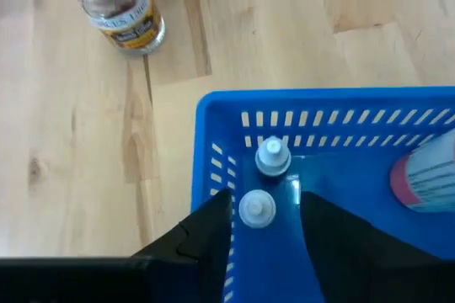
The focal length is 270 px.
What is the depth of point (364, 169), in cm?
16.1
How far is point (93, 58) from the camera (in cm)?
19.8
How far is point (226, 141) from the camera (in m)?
0.14
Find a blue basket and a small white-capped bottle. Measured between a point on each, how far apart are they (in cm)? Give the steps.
Blue basket: at (350, 130), depth ≈ 13.9 cm
Small white-capped bottle: at (274, 156), depth ≈ 12.1 cm
Offset in the image plane ≈ 4.3 cm
Depth offset = 13.9 − 12.1 = 1.8 cm
Straight-line distance = √(offset in the image plane² + depth offset²) = √(4.3² + 1.8²) = 4.7 cm
